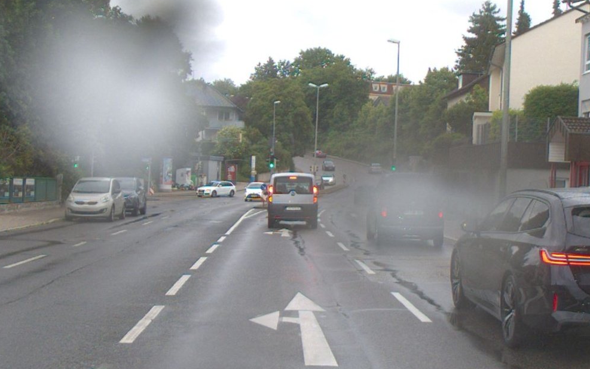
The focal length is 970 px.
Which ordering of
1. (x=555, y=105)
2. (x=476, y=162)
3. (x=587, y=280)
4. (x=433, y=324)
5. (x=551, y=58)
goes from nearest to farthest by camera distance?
(x=587, y=280), (x=433, y=324), (x=555, y=105), (x=476, y=162), (x=551, y=58)

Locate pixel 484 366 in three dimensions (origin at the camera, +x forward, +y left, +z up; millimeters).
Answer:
(8314, -1630, -1491)

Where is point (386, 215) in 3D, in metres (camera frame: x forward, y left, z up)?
(24.40, -2.31, -0.75)

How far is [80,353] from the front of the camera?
8.64m

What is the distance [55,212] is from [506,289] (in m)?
33.9

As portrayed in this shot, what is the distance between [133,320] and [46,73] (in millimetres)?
35022

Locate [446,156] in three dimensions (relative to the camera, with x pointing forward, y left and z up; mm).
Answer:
(65625, -10322, 1780)

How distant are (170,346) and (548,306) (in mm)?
3522

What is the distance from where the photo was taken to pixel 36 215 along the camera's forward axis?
121ft

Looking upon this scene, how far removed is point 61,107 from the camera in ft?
151

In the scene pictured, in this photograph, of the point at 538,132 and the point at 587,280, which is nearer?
the point at 587,280

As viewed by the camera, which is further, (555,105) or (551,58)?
(551,58)

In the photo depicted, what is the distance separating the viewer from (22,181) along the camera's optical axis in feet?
126

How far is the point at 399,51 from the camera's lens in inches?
2434

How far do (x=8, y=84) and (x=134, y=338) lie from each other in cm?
3390

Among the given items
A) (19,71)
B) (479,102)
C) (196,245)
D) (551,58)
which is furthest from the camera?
(479,102)

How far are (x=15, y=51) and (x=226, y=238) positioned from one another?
1970cm

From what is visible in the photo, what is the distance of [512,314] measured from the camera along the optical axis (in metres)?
8.42

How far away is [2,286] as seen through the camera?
555 inches

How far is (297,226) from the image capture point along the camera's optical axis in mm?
33536

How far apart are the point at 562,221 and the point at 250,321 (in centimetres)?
397

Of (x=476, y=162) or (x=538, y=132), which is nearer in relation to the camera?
(x=538, y=132)

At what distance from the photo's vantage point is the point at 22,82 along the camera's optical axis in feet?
136
